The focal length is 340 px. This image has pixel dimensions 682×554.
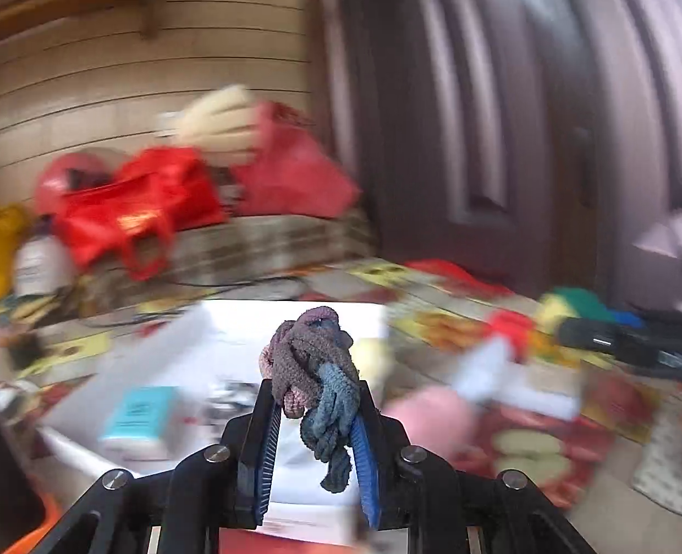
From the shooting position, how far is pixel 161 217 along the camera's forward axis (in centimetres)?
63.6

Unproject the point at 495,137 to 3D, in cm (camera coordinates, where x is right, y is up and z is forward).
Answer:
(39.5, 35.8, 74.5)

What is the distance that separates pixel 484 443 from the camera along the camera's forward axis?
218 millimetres

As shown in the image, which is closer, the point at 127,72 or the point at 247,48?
the point at 127,72

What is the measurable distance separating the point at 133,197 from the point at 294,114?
1.907 feet

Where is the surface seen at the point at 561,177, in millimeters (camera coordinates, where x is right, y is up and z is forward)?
(405, 190, 507)

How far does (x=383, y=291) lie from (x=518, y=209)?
1.434ft

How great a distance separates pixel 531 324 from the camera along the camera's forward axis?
32.6 cm

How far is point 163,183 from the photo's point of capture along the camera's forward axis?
655 millimetres

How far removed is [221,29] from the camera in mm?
924

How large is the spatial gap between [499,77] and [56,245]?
1176 mm

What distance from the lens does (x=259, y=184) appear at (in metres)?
0.801

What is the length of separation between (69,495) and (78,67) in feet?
3.955

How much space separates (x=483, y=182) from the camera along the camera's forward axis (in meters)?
0.814

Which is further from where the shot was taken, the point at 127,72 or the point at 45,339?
the point at 127,72

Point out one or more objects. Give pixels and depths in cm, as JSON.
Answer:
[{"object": "knotted mauve-and-blue scrunchie", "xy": [311, 374], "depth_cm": 9.5}]

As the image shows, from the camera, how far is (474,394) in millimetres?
253

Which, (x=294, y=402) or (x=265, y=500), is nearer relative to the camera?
(x=265, y=500)
